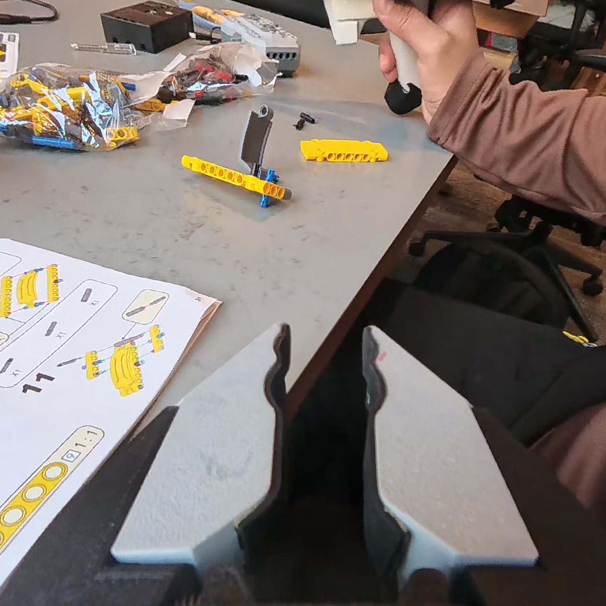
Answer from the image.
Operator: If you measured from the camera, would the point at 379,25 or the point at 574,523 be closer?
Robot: The nearer one is the point at 574,523.
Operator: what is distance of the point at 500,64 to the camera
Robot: 0.633 metres from the camera.
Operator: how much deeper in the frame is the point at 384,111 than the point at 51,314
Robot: My estimate is 0.269 metres.
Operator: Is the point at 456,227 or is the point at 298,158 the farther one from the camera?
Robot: The point at 456,227 is more distant.
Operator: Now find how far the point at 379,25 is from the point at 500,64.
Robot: Just about 0.212 metres.
